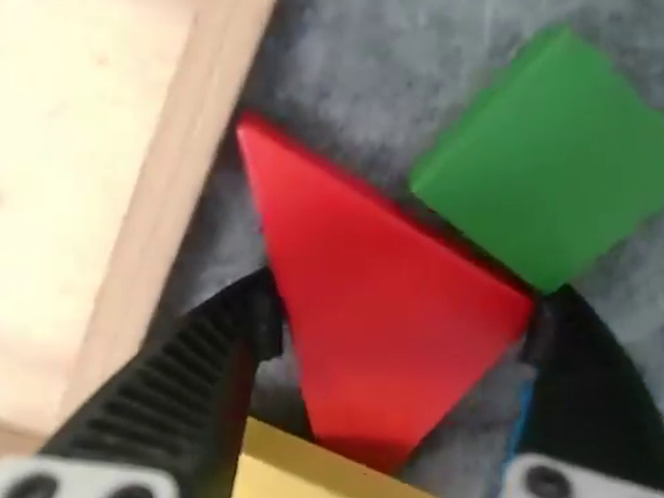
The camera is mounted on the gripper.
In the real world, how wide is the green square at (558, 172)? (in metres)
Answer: Close to 0.035 metres.
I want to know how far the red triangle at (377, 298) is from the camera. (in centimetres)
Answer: I'd estimate 11.0 centimetres.
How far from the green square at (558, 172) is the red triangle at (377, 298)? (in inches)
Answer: Best guess: 1.5 inches.
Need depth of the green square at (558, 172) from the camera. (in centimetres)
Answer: 9.8 centimetres from the camera.
